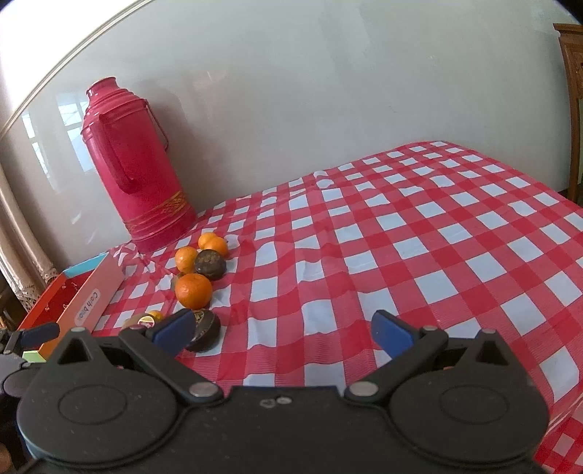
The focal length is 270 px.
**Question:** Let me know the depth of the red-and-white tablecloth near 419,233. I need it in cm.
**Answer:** 26.9cm

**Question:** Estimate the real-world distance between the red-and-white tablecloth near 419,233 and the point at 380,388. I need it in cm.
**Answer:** 25.1cm

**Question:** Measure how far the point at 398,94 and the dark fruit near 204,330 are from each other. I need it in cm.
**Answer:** 56.4cm

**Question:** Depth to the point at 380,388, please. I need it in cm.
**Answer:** 5.6cm

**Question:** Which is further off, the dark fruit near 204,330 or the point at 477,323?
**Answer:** the dark fruit near 204,330

